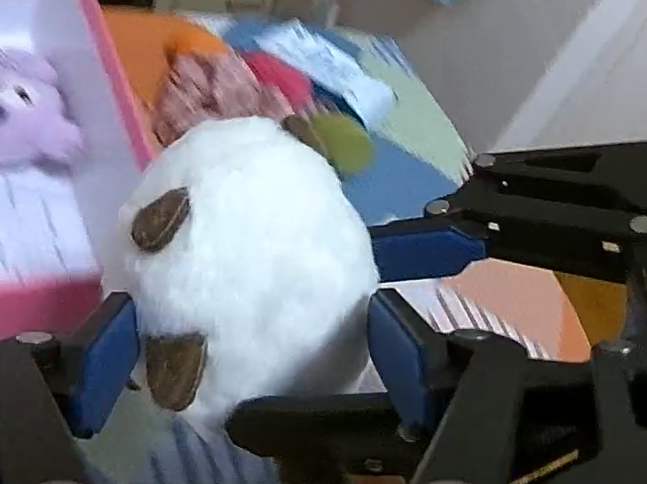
**Question:** Planning a pinch grasp: is the white plush toy at column 249, row 263 narrower than the 130 mm finger gap? Yes or no?
**Answer:** Yes.

